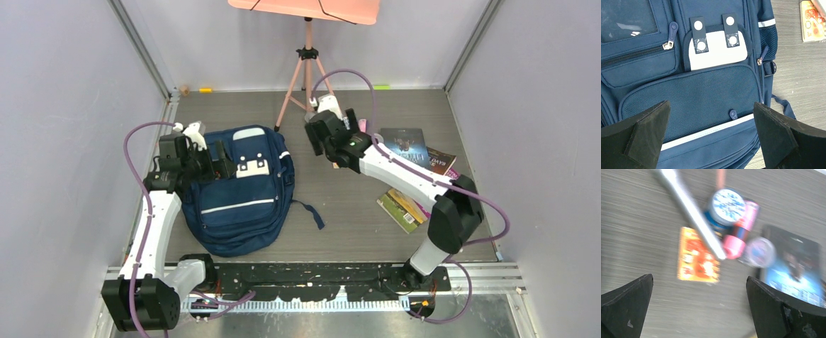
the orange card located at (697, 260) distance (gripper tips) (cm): 18.2
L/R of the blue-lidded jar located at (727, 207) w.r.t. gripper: right
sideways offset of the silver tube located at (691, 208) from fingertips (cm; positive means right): -1.6
